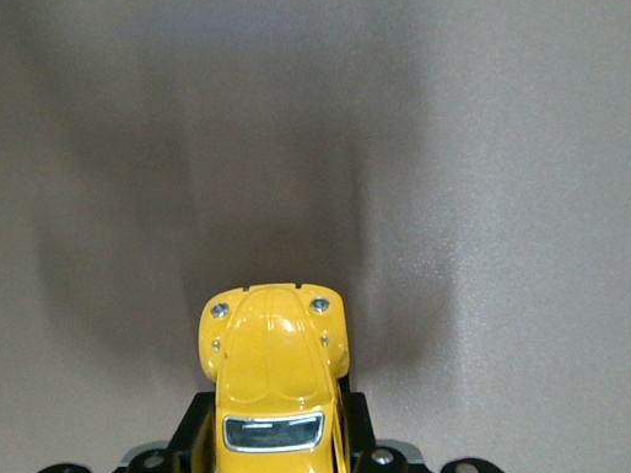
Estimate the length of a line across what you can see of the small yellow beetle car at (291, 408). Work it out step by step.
Actual size ≈ 3.4 cm
Edges: (217, 409), (341, 408)
Size in the image = √((341 − 217)² + (409 − 408)²) = 124 px
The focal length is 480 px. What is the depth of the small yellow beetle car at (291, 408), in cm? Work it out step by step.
Distance from the camera = focal length × actual size ÷ size in the image = 480 × 3.4 ÷ 124 = 13.2 cm
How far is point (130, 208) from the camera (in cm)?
15.4
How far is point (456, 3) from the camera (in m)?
0.14
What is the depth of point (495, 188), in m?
0.15
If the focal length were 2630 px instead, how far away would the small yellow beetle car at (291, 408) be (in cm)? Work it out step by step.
Distance from the camera = focal length × actual size ÷ size in the image = 2630 × 3.4 ÷ 124 = 72.1 cm
